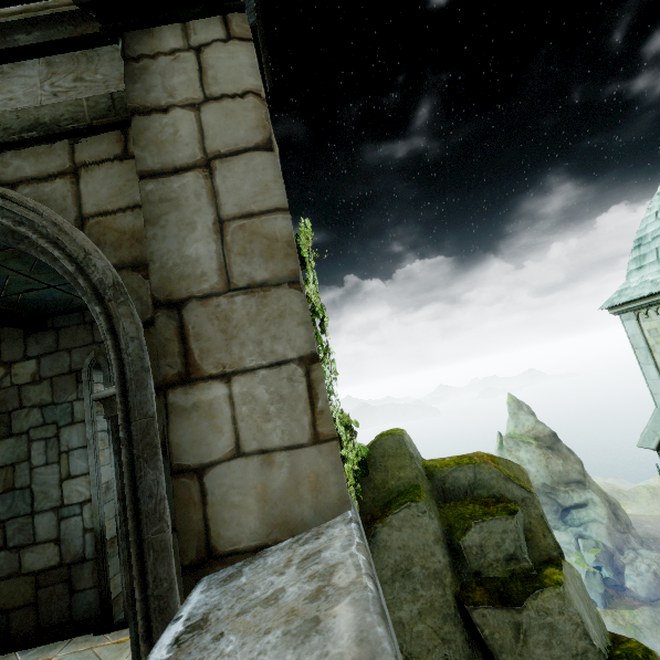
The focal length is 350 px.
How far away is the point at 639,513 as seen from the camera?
256 feet

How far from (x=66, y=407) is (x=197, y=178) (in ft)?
16.1

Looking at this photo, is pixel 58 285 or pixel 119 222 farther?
pixel 58 285

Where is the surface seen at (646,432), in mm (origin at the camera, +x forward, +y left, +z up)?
(15896, -13740, -4458)

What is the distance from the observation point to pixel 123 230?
2.05 m

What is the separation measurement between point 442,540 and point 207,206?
13.3 ft

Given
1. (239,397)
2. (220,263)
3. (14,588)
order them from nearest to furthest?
(239,397), (220,263), (14,588)

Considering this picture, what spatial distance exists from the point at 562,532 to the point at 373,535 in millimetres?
72342

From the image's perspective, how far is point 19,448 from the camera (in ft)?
16.0

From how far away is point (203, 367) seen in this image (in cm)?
153

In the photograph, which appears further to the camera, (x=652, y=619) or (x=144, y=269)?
(x=652, y=619)

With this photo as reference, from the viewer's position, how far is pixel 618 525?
5794 centimetres

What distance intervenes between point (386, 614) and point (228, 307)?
1223 mm

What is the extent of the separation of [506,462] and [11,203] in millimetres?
5625

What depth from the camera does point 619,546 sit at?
5511 cm

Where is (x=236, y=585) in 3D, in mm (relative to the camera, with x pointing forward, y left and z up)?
(1199, 318, -854)

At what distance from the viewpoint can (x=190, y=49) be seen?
73.1 inches

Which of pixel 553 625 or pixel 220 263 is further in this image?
pixel 553 625

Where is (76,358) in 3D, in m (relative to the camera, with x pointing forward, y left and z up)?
(5.13, 3.74, -0.42)

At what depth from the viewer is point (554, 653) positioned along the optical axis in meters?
3.32

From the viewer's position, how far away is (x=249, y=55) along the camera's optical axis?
6.11ft

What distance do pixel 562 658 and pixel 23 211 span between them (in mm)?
5471

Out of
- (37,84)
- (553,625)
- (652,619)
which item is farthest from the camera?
(652,619)
